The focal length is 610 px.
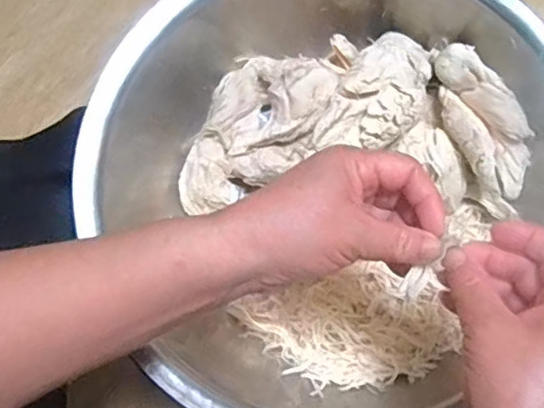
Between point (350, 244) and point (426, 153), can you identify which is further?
point (426, 153)

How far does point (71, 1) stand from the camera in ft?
2.916

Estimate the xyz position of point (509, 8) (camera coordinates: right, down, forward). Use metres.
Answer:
(0.184, -0.151, 0.445)

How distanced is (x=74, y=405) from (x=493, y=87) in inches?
23.48

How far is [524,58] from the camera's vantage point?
468 millimetres

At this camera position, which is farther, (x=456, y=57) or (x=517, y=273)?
(x=456, y=57)

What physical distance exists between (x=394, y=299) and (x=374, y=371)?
58 mm

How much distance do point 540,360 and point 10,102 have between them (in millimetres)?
806

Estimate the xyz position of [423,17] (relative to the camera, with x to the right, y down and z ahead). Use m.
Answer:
(0.141, -0.173, 0.543)

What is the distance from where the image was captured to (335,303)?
50.3 centimetres

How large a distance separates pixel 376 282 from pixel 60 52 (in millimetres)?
604

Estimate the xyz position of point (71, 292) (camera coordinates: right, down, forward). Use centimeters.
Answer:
(-9.4, 4.1, 30.8)

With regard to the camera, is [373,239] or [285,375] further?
[285,375]

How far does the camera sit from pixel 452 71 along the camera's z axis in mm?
485

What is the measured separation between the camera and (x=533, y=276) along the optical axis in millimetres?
310

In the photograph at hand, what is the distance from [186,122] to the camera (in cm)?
55.5

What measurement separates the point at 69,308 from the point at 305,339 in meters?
0.238

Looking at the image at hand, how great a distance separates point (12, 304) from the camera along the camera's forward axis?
30.6cm

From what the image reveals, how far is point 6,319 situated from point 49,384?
4.2 cm

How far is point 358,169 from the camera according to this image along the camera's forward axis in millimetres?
318

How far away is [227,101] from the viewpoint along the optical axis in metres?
0.512
